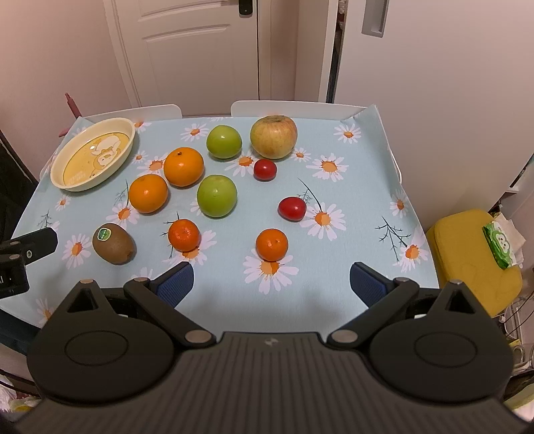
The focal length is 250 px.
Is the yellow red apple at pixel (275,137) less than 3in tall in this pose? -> yes
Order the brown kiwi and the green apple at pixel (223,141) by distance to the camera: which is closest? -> the brown kiwi
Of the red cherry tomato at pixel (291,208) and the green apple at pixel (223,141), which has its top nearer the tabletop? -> the red cherry tomato
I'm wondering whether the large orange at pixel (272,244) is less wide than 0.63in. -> no
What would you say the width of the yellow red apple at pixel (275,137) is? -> roughly 2.8in
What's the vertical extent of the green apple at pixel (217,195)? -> roughly 1.8in
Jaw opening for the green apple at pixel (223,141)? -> roughly 2.2in
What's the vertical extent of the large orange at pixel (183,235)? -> roughly 1.2in
